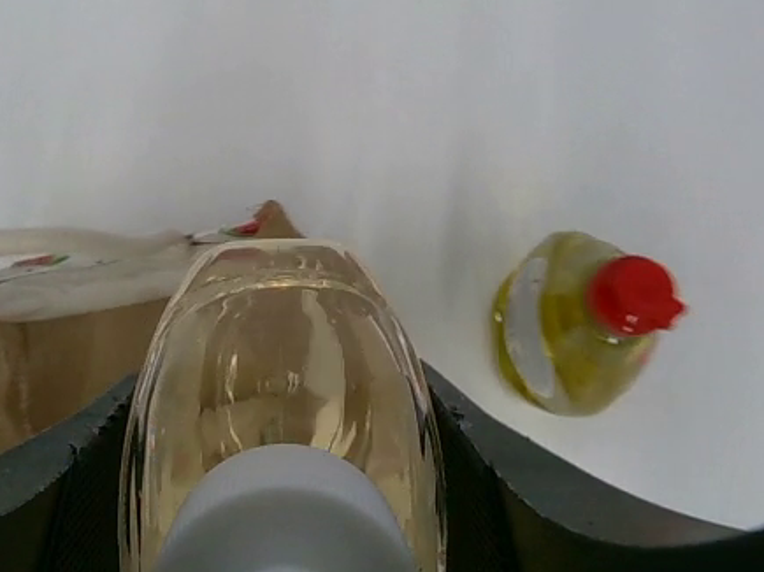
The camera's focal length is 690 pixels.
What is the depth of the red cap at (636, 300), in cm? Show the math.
Physical size ≈ 2.8 cm
Opposite edges: (636, 257), (636, 334)
Size in pixels = 334 - 257 = 77 px
Depth = focal length × physical size / size in pixels = 690 × 2.8 / 77 = 25.1 cm
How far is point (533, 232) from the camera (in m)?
0.452
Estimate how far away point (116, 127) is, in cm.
50.6
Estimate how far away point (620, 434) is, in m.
0.424
